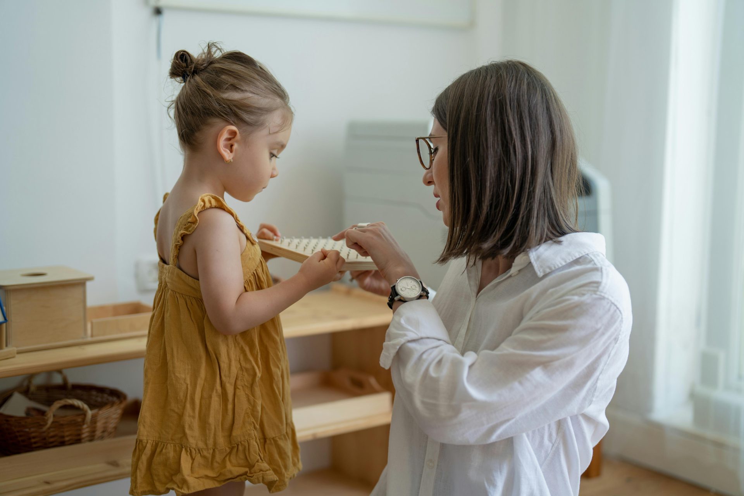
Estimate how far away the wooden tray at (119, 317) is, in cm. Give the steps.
Endpoints: (88, 322), (150, 315)
True size: about 15.3 cm
Size in the image = sqrt((150 - 88)^2 + (322 - 315)^2) = 62 px
Focal length: about 670 px
Distance = focal length * true size / size in the image = 670 * 15.3 / 62 = 165.3 cm
